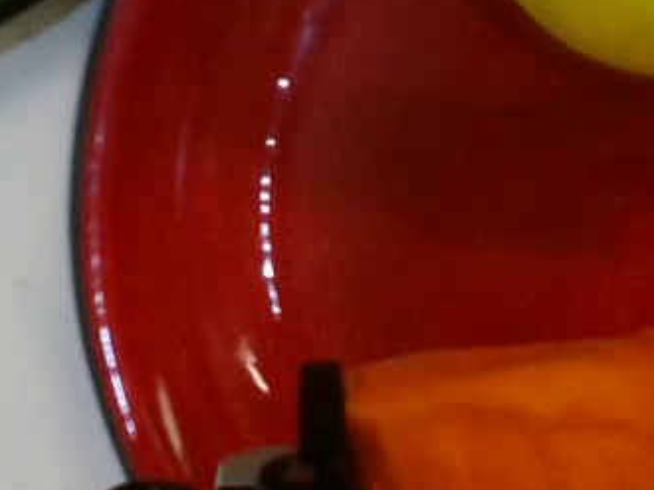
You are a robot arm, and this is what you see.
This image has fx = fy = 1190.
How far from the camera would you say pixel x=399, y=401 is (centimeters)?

16.5cm

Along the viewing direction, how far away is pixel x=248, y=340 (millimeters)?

262mm

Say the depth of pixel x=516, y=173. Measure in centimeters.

25.5cm

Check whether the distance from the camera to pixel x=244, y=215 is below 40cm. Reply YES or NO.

YES

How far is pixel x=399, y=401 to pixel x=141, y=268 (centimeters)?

9.8cm

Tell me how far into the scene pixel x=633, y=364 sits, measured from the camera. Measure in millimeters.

166mm

